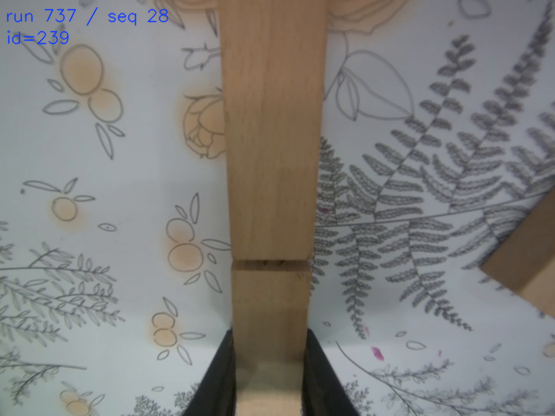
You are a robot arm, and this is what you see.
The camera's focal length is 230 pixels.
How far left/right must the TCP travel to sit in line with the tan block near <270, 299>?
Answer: 0.1cm to the right
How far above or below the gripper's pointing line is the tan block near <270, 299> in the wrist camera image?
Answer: 3.1cm up
